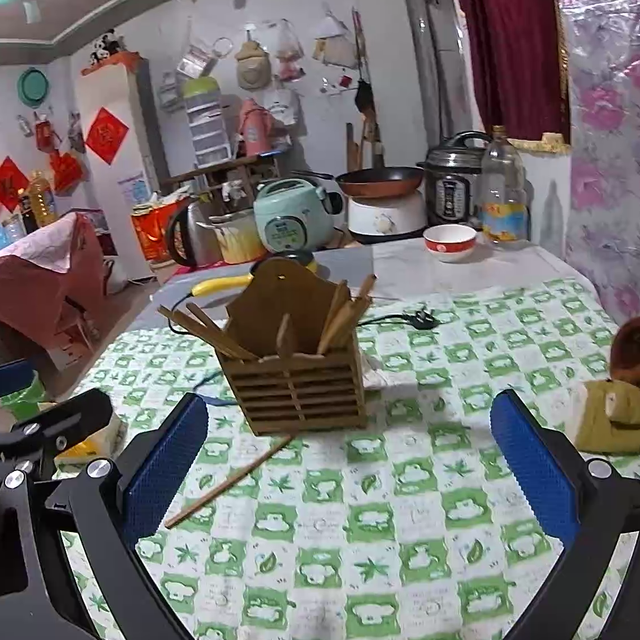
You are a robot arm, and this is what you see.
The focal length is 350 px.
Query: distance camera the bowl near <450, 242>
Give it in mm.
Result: around 716 millimetres
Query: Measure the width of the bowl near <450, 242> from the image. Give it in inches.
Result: around 4.3 inches
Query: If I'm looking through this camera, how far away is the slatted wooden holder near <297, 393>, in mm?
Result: around 366 millimetres
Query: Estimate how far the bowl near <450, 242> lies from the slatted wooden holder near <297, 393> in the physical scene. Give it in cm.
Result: around 49.6 centimetres
